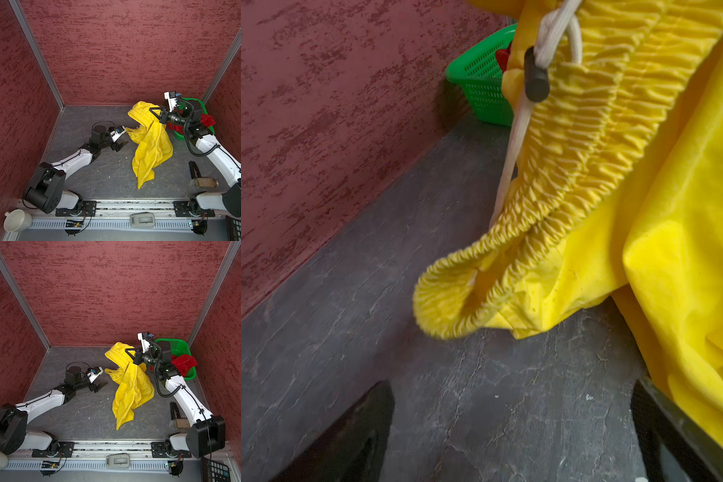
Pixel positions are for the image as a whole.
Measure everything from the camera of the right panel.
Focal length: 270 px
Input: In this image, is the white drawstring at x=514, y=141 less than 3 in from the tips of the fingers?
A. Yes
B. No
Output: B
